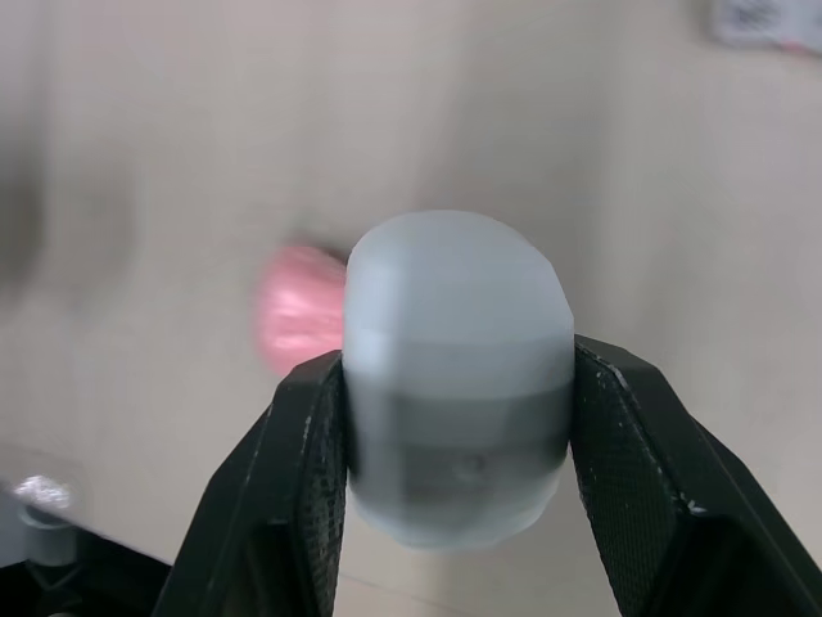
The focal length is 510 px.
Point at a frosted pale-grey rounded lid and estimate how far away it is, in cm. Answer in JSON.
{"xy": [456, 387], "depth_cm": 7.7}
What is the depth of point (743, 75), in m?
0.130
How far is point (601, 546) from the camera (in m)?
0.076
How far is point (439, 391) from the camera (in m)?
0.078
